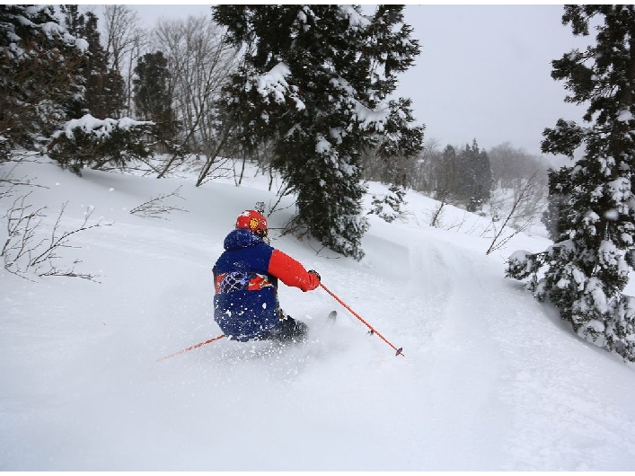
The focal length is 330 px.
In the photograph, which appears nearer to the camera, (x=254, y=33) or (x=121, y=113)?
(x=254, y=33)

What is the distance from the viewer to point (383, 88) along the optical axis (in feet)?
29.4

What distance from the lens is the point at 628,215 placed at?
7175mm

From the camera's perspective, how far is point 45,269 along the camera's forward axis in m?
4.58

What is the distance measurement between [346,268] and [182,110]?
3018 cm

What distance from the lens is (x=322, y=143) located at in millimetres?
8704

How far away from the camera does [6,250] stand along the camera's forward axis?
4598mm

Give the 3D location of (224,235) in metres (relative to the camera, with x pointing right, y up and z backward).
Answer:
(-2.31, 0.05, -8.38)

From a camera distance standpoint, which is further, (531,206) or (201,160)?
(531,206)

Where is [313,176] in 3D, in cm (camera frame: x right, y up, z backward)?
(-11, 166, -901)

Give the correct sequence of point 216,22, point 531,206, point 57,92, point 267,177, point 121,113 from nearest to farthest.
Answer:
point 57,92 → point 216,22 → point 121,113 → point 267,177 → point 531,206

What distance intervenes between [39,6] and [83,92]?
1.99m

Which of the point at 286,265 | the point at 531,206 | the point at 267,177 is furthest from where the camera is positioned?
the point at 531,206

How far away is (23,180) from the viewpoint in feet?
23.6

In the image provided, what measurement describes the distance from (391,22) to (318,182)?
175 inches

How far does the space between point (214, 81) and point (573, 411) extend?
14449mm

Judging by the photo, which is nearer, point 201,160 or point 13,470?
point 13,470

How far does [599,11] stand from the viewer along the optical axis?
763cm

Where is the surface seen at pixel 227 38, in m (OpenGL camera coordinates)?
(-2.47, 5.52, -9.26)

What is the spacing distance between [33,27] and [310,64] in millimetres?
6629

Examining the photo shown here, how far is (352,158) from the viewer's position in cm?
959

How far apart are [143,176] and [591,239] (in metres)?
12.2

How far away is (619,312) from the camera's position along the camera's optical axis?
23.4 ft
